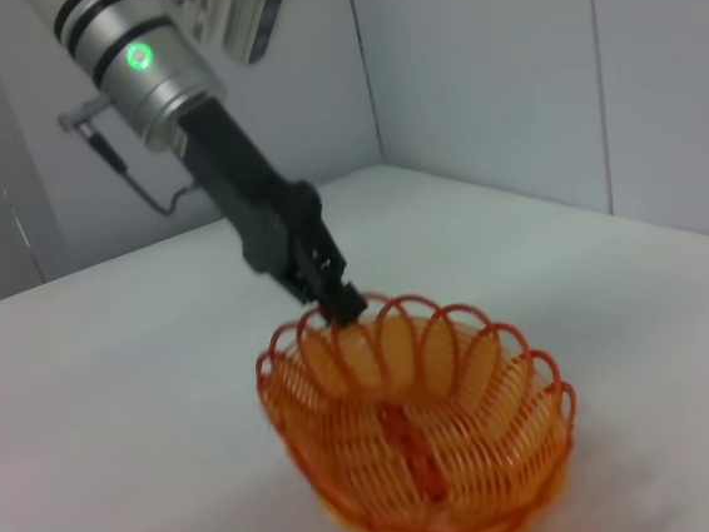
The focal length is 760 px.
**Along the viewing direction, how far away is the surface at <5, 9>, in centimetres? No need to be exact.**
95 cm

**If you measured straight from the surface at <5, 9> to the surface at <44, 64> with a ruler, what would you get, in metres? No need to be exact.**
0.08 m

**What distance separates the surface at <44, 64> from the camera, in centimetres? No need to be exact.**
99 cm

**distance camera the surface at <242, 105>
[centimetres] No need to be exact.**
110 cm

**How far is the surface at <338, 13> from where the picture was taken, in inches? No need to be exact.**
44 in

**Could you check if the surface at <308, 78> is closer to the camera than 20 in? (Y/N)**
N

